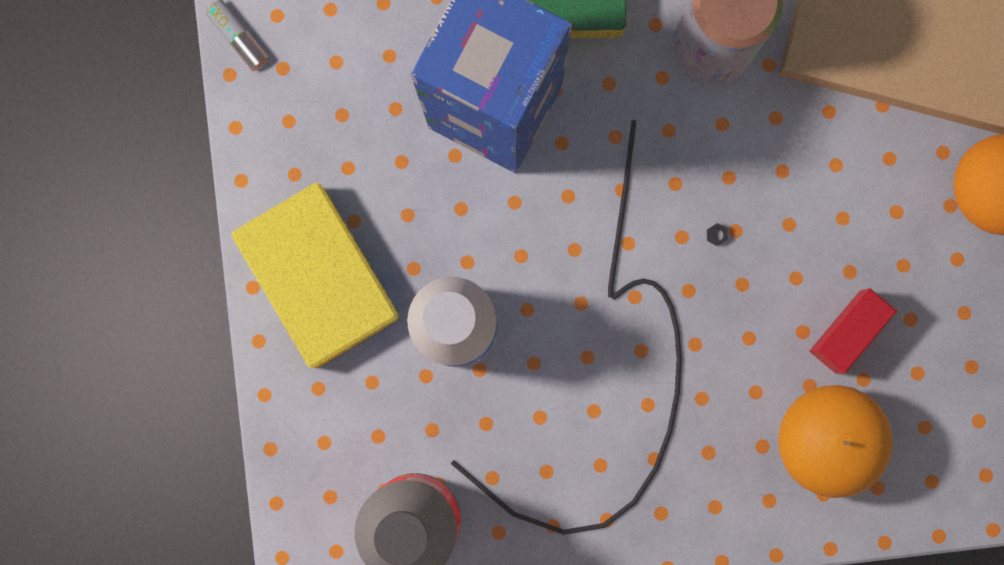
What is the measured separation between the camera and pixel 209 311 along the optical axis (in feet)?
6.478

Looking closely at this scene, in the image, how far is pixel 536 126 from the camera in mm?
1107

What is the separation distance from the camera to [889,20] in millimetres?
1128

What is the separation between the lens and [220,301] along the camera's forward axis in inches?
77.75

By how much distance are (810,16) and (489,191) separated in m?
0.235

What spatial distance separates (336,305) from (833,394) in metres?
0.316

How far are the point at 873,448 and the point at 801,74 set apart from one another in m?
0.244

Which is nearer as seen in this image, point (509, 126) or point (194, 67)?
point (509, 126)

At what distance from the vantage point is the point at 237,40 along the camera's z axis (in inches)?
44.89

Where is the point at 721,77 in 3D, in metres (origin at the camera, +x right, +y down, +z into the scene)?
(0.140, -0.131, 1.118)

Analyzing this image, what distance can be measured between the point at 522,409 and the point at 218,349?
89.7cm

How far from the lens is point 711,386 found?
1.139 meters

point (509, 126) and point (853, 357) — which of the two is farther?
point (853, 357)

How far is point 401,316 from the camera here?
44.99 inches

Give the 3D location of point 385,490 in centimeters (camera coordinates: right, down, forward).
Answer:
(-6.8, 12.2, 103.2)

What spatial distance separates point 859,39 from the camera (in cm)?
112.7

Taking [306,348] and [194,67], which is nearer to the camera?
[306,348]
